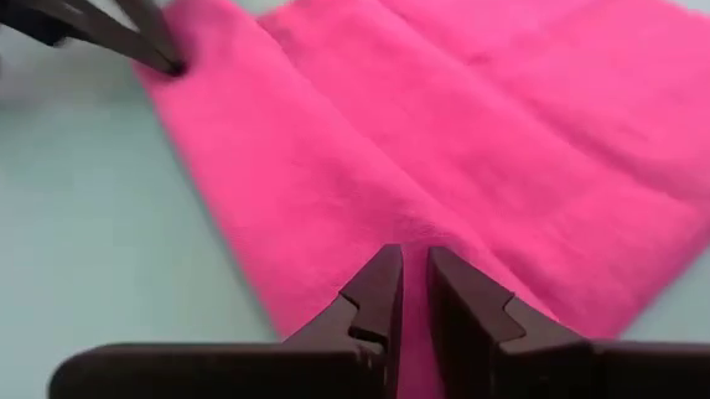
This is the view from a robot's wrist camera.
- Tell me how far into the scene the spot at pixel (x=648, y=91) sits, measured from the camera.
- That's 6.5 in.
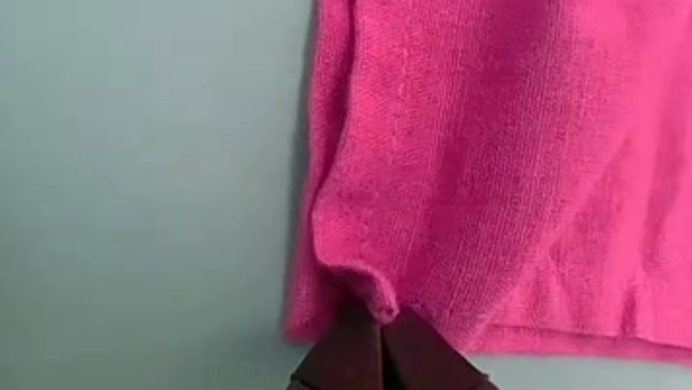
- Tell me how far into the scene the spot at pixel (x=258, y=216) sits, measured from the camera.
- That's 4.6 in.
